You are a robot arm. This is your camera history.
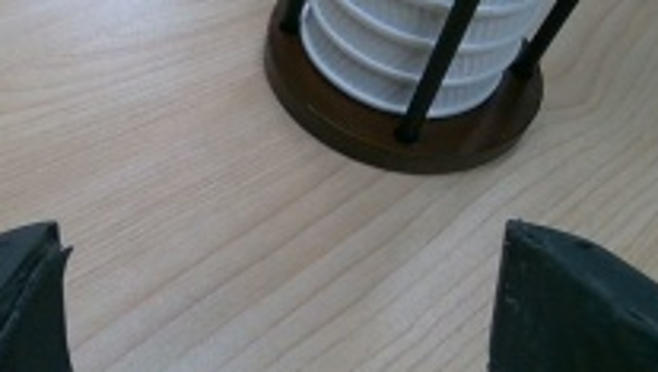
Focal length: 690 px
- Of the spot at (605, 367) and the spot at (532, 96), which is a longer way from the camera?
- the spot at (532, 96)
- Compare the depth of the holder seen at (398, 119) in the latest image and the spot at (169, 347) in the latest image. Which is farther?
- the holder seen at (398, 119) in the latest image
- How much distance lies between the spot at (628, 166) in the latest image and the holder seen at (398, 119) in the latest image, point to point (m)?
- 0.093 m
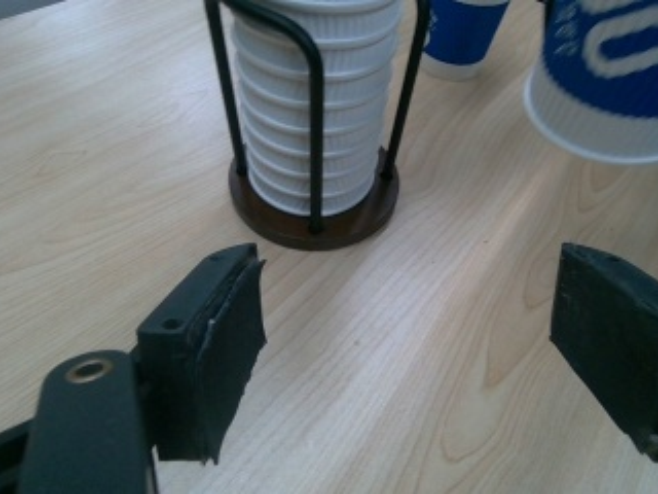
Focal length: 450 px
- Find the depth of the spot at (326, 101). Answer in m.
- 0.202 m
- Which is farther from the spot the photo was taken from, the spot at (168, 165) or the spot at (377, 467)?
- the spot at (168, 165)
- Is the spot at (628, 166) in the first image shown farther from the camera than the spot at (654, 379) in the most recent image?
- yes
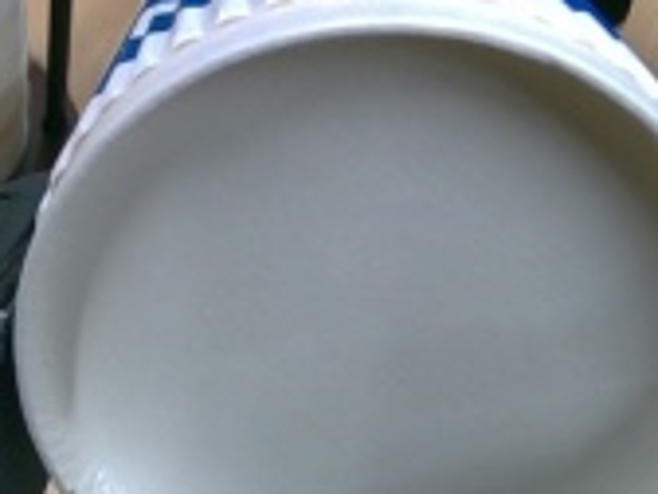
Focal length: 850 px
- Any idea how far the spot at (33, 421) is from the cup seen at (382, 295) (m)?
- 0.032 m
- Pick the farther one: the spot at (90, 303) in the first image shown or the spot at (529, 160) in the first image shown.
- the spot at (529, 160) in the first image shown
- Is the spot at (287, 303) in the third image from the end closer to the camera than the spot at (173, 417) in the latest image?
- no
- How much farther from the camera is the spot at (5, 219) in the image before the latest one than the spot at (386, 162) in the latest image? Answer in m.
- 0.198 m
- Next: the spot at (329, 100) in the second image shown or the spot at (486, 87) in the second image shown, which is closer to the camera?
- the spot at (329, 100) in the second image shown
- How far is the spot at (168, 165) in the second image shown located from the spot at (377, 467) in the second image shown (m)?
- 0.223 m
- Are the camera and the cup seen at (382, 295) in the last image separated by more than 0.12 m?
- no
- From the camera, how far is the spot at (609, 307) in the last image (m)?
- 0.074 m
